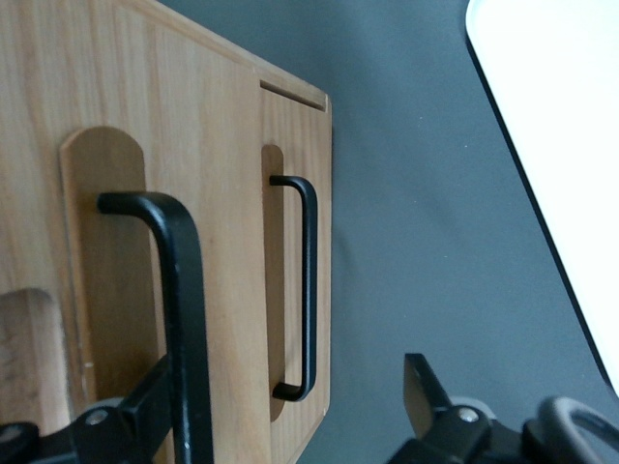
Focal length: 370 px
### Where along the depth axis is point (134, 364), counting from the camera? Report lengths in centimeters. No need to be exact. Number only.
15

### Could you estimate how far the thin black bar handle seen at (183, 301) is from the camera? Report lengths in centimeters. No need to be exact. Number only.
12

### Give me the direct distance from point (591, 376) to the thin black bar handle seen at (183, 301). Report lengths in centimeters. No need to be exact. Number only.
36

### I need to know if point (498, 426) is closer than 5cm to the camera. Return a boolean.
False

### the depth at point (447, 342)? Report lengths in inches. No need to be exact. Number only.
14

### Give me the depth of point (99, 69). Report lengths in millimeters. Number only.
139

